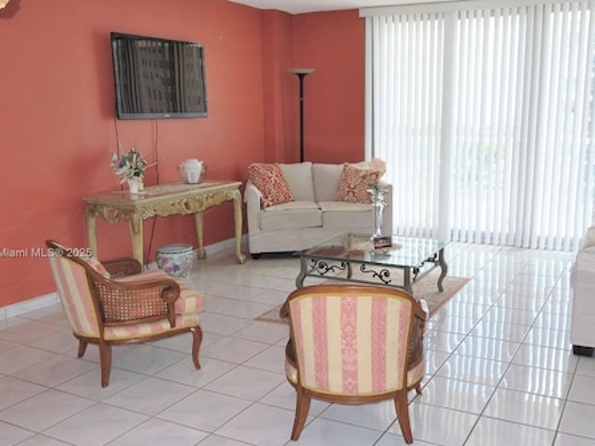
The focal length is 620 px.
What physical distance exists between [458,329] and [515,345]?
0.44 meters

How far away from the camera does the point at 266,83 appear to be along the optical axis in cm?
736

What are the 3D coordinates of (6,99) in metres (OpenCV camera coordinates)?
(-2.05, -0.86, 4.60)

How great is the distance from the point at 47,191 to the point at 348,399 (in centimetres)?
327

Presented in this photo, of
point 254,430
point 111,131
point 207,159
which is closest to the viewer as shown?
point 254,430

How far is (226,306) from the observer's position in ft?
16.0

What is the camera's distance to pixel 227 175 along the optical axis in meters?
6.89

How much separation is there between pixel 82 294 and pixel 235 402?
39.4 inches

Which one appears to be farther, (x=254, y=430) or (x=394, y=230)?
(x=394, y=230)

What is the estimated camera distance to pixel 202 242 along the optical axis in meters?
6.50

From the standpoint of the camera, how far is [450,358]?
3.70 meters

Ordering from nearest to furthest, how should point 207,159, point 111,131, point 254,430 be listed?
1. point 254,430
2. point 111,131
3. point 207,159

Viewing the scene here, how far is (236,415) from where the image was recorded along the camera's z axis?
3093mm

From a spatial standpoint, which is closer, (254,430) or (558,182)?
(254,430)

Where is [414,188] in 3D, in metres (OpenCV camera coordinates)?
(1.37, -0.40, 7.21)

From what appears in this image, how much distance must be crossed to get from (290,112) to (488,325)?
4.20m

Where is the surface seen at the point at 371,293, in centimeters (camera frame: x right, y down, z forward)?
(30, 28, 246)

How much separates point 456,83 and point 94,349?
15.5ft

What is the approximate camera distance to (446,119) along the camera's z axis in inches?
270

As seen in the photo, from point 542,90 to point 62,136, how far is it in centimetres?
460

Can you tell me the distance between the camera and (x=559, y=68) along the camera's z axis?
6184 millimetres

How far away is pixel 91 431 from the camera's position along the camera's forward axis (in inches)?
118

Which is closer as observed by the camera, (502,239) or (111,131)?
(111,131)
